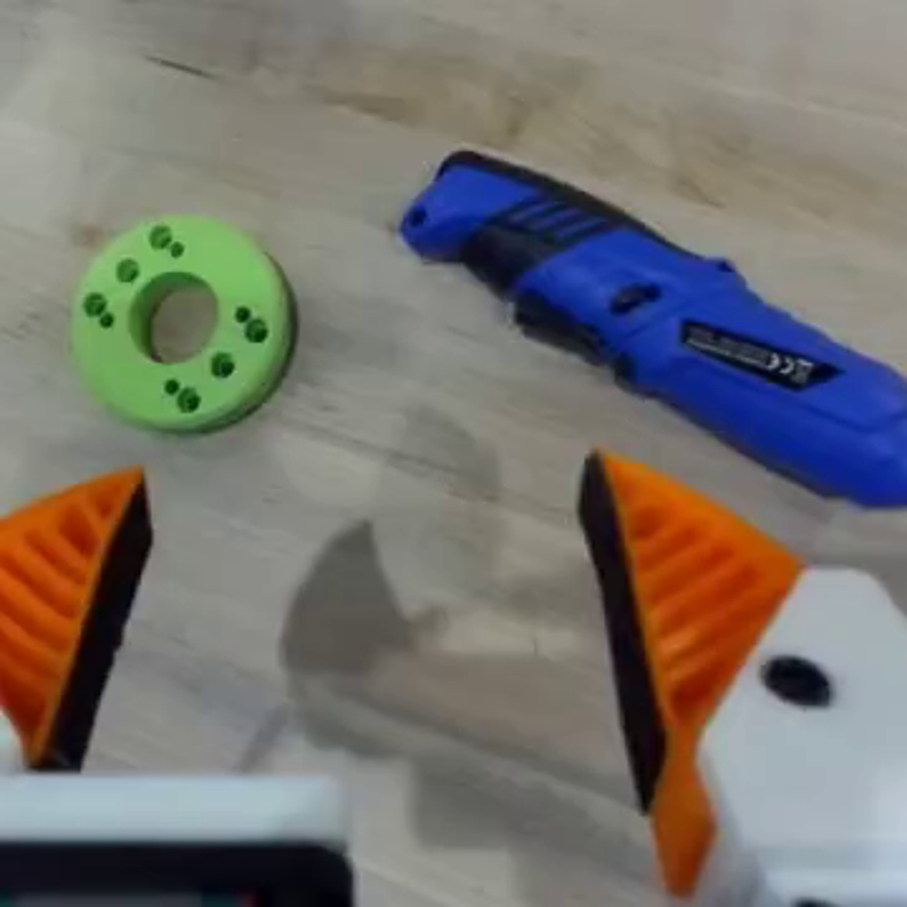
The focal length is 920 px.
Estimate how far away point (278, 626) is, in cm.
36.6
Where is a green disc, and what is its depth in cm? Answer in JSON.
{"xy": [190, 394], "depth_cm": 36.9}
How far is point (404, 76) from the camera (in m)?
0.391
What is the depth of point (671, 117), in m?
0.370
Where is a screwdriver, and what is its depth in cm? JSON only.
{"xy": [643, 303], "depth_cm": 32.1}
